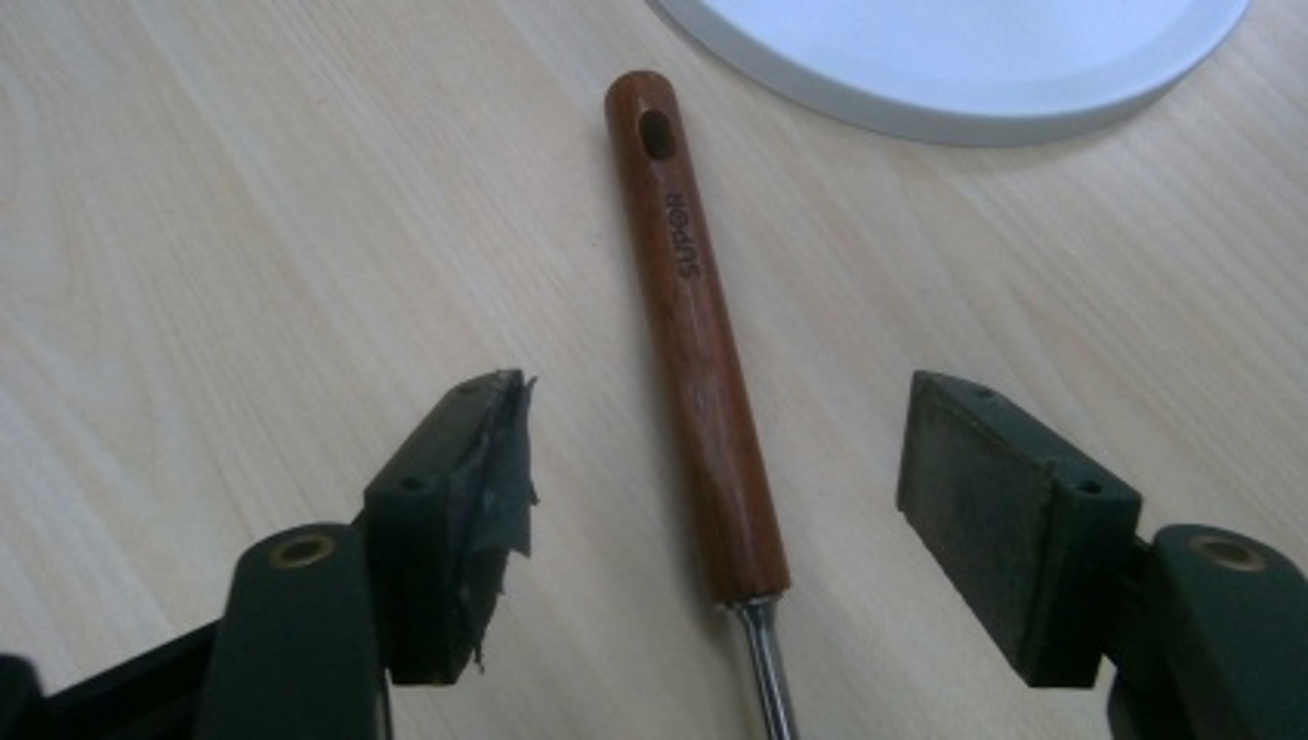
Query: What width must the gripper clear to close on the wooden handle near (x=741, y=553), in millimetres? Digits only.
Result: 16
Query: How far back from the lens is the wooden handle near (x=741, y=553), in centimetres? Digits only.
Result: 12.7
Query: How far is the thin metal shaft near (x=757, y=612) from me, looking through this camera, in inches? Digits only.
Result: 5.0
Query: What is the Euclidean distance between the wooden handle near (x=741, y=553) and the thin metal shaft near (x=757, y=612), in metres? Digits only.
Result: 0.011
